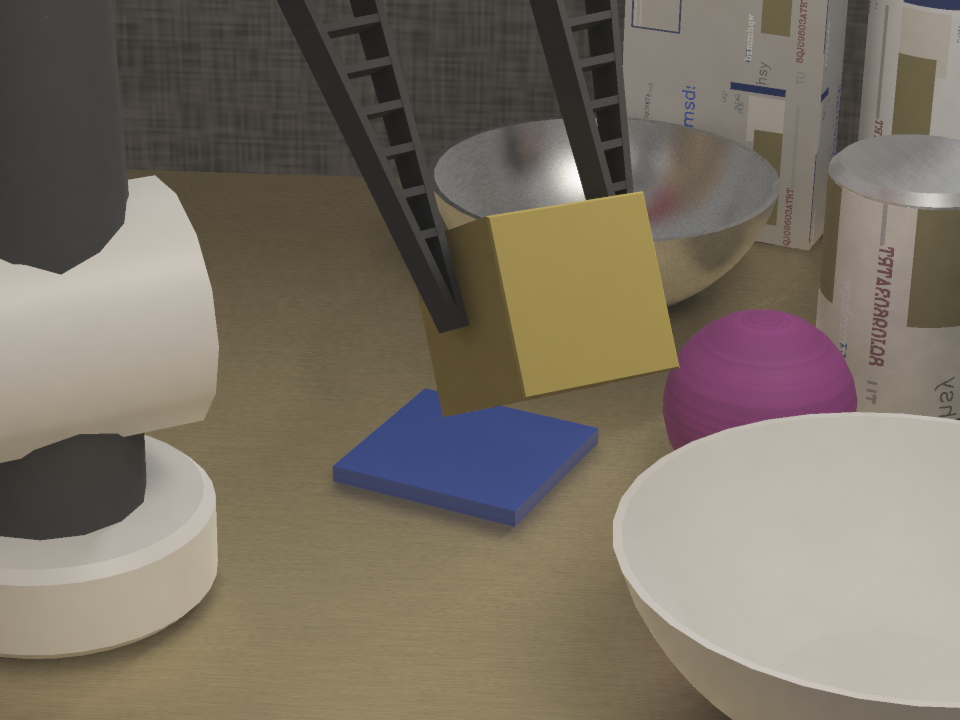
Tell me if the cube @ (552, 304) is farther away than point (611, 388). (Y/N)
N
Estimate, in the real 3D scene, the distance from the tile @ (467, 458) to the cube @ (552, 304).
0.479 m
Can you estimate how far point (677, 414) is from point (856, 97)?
0.653 m
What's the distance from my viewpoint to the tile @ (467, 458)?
0.979 m
